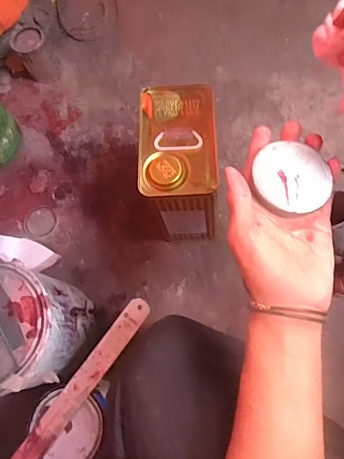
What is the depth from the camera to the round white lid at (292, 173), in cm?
37.3
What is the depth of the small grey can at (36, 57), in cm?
85.7
